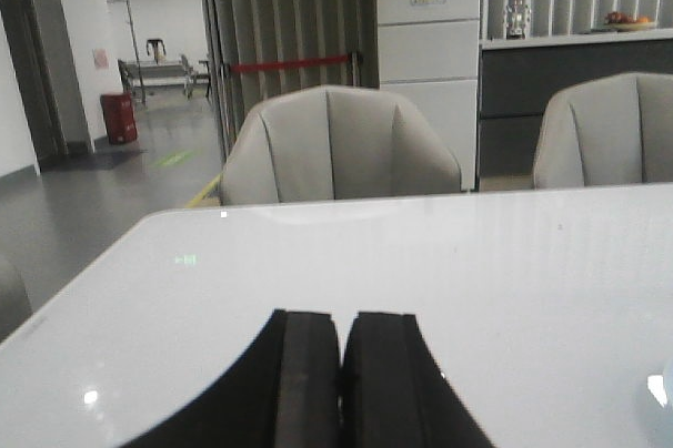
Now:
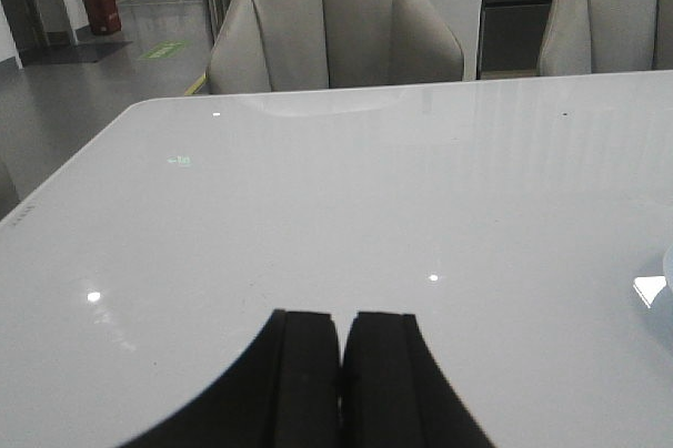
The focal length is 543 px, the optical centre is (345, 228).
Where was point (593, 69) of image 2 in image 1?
[586, 181]
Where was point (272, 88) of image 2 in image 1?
[280, 199]
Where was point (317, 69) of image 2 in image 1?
[322, 182]
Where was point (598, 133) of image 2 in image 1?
[592, 246]
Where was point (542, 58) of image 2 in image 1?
[535, 171]
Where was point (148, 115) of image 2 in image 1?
[162, 226]
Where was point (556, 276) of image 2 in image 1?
[560, 391]
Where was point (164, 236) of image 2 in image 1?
[173, 347]
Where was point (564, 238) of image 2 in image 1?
[566, 352]
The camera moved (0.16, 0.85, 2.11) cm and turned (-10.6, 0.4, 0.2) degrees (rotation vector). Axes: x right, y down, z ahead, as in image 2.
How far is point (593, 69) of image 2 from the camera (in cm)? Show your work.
In image 1: (586, 181)
Lens distortion: small
Without the rotation = (586, 181) rotated by (10.6, -0.4, -0.2) degrees = (589, 76)
Disparity in y = 76 - 69 = 7 px, too small to triangulate
Depth by eye: about 100.4 cm
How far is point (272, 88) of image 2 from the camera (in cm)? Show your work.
In image 1: (280, 199)
Lens distortion: small
Without the rotation = (280, 199) rotated by (10.6, -0.4, -0.2) degrees = (274, 96)
Disparity in y = 96 - 88 = 8 px, too small to triangulate
Depth by eye: about 109.8 cm
